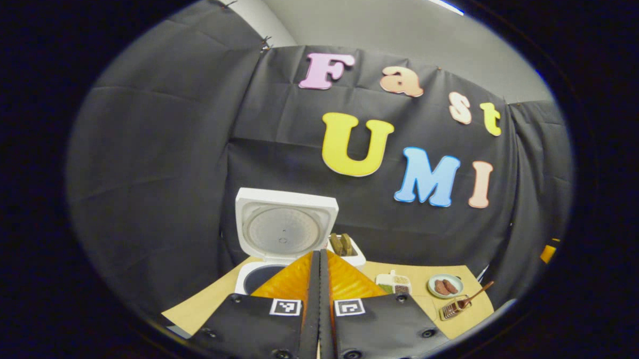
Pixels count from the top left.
The z-distance from the camera to the surface at <392, 297> is 2.4 inches.
In camera coordinates, the small divided dish at <394, 283> has a depth of 22.0 inches.
Between the white rice cooker at <277, 234> and the white holder at <348, 251>, the more distant from the lens is the white holder.
In terms of distance to the camera, between the surface at <297, 221> and the surface at <380, 212> the larger belongs to the surface at <380, 212>.
From the lens, the surface at <233, 255> is about 37.3 inches away.
The estimated depth of the surface at <254, 138> from the camera is 36.4 inches.
In camera coordinates, the surface at <362, 116> has a depth of 32.7 inches.
